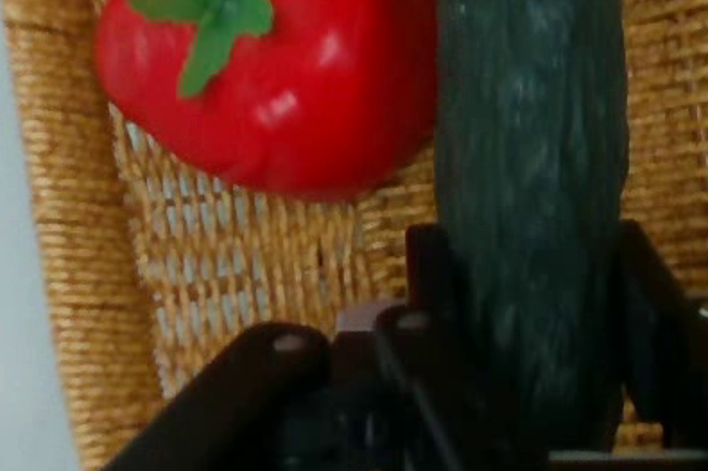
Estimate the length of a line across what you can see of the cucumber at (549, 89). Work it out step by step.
True span ≈ 2.9 cm
Edge pixels: (441, 90), (626, 89)
Span in pixels = √((626 - 441)² + (90 - 89)²) = 185 px
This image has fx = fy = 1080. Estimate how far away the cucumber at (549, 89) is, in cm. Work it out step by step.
Distance from the camera = focal length · true span / span in pixels = 1080 · 2.9 / 185 = 16.9 cm
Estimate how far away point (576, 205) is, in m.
0.166
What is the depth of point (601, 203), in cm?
16.8
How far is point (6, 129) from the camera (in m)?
0.364
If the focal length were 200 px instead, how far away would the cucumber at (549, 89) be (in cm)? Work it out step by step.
Distance from the camera = focal length · true span / span in pixels = 200 · 2.9 / 185 = 3.1 cm
